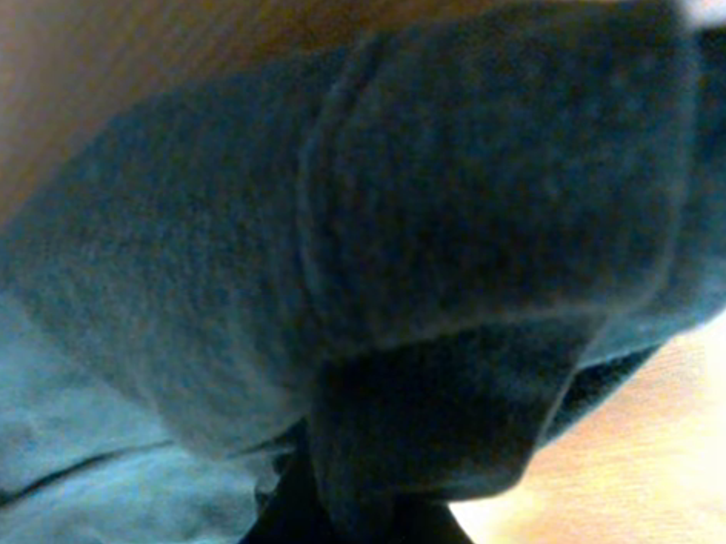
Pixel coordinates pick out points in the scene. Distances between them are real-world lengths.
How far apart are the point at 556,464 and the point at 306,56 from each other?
0.389 feet

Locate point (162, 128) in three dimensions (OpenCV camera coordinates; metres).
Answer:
(-0.038, -0.027, 0.094)

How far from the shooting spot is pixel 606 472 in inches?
5.14

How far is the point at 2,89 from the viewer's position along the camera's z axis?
102mm

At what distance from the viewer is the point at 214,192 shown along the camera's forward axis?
89 mm

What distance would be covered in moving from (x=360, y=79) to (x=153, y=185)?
0.152ft

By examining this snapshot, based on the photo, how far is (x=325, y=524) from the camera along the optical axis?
59mm

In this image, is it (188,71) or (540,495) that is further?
(540,495)

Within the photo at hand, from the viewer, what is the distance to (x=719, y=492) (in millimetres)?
124

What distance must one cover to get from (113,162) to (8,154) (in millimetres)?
34

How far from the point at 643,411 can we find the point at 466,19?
93mm

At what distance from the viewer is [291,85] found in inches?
3.20

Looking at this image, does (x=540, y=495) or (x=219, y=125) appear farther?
(x=540, y=495)

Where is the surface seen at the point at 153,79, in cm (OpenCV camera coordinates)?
(-3.9, -3.6, 9.1)

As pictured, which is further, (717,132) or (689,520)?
(689,520)

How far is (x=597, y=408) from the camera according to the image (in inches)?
4.48

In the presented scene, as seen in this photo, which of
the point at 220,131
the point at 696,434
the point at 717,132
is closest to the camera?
the point at 717,132

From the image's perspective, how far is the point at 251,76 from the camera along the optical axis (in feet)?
0.279

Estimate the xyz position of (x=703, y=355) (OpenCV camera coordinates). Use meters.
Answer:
(0.068, 0.017, 0.099)

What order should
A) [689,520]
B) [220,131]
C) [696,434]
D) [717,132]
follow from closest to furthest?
1. [717,132]
2. [220,131]
3. [696,434]
4. [689,520]

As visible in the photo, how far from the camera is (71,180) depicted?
10.7cm

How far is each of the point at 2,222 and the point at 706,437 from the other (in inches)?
7.09

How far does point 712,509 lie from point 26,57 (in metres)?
0.190
